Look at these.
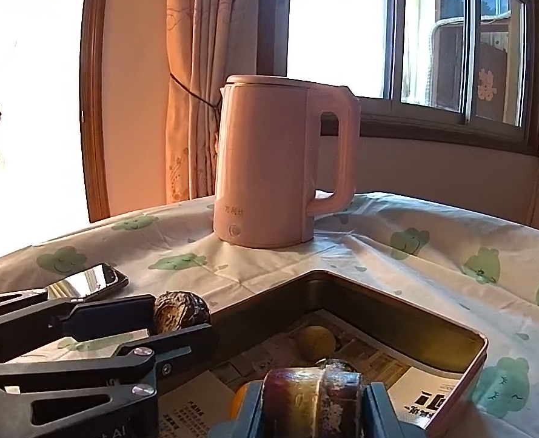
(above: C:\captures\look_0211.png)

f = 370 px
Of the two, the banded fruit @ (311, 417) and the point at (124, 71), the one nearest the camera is the banded fruit @ (311, 417).
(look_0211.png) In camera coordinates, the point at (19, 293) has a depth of 6.4 inches.
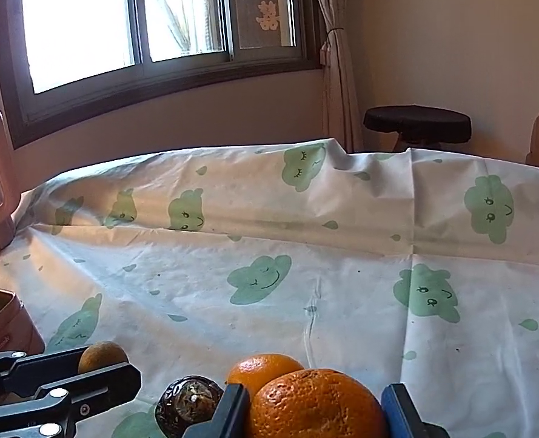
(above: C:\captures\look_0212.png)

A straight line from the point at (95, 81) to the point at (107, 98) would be 3.8 inches long.
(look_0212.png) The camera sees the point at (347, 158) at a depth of 14.0 inches.
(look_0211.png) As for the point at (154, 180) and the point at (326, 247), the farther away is the point at (154, 180).
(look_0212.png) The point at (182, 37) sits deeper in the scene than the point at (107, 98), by 13.0 inches.
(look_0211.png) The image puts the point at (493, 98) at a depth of 70.1 inches.
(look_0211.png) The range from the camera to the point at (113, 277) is 14.7 inches.
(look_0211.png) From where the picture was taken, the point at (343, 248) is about 17.8 inches away.
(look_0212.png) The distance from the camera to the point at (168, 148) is 60.2 inches.
